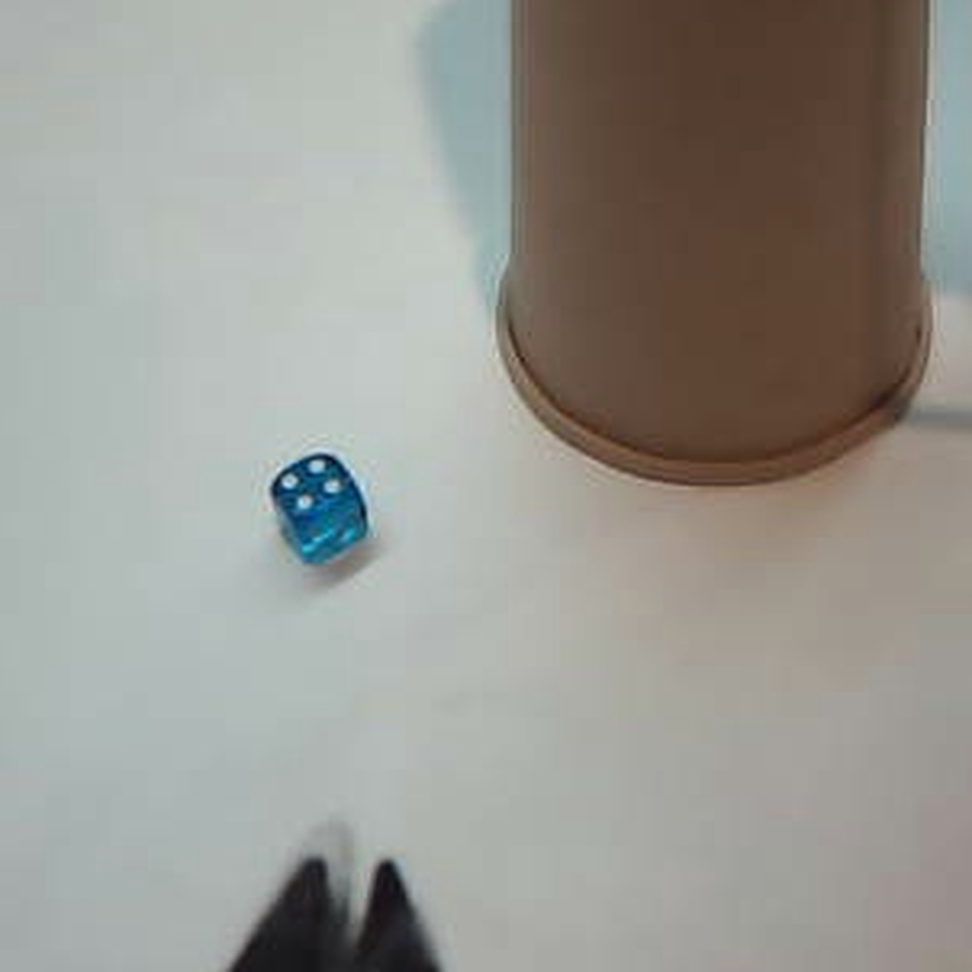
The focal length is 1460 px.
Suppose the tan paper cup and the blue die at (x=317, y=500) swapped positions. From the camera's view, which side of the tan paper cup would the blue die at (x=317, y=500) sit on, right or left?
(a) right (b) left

(a)

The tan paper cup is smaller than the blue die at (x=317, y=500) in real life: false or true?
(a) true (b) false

(b)

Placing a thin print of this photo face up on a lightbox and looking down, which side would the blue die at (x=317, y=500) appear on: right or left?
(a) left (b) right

(a)

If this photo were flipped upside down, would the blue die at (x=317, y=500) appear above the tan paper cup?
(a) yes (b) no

(a)

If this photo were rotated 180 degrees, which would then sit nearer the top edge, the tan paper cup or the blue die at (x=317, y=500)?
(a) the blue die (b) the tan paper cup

(a)

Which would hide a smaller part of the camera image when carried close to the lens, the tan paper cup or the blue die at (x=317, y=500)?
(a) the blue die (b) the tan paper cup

(a)

